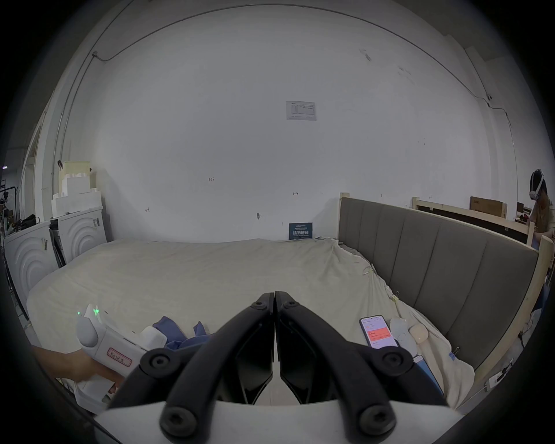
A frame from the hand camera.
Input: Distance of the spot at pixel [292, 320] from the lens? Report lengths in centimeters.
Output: 7.2 centimeters
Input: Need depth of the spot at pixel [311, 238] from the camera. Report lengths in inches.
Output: 48.2 inches
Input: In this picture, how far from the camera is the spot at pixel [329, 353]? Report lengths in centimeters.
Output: 4.6 centimeters
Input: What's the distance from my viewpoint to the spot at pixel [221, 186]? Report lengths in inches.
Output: 44.0 inches
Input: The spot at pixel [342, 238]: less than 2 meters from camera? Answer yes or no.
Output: yes
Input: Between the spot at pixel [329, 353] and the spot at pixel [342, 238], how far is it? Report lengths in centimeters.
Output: 104.4 centimeters
